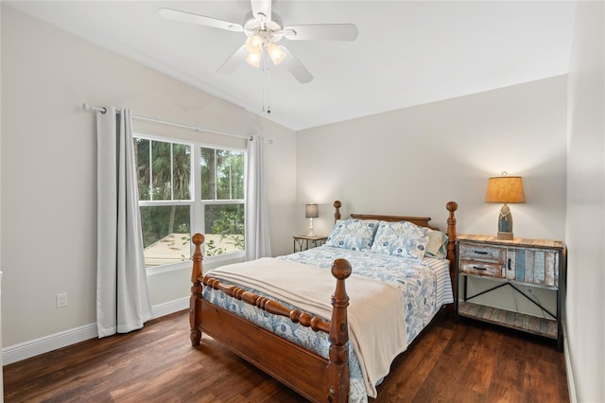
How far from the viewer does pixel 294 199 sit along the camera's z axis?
4.93 metres

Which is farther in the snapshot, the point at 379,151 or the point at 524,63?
the point at 379,151

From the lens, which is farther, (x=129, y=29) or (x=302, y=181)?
(x=302, y=181)

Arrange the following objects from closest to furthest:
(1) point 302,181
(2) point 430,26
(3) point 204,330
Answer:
(2) point 430,26 → (3) point 204,330 → (1) point 302,181

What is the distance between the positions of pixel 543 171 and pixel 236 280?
3035 millimetres

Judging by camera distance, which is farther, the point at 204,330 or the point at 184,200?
the point at 184,200

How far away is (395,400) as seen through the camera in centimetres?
189

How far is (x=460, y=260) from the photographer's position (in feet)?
9.60

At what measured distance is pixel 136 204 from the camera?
2.96m

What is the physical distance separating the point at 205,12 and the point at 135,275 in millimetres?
2500

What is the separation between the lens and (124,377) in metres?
2.17

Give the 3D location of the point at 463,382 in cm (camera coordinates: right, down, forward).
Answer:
(114, 128, 206)

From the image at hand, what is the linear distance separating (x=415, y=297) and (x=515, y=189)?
56.3 inches

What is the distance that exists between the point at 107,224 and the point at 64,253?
0.41 m

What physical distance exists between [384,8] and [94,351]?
11.8 feet

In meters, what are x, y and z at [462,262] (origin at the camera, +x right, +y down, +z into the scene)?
(1.60, 0.61, 2.91)

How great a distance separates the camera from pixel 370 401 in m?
1.88

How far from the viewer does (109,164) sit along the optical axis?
110 inches

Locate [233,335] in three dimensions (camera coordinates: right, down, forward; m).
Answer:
(-0.54, 1.04, 2.26)

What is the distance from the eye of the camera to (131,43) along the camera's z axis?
9.23 feet

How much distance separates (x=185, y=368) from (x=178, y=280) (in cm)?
139

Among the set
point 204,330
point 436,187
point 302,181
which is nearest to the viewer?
point 204,330

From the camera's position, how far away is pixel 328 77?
122 inches
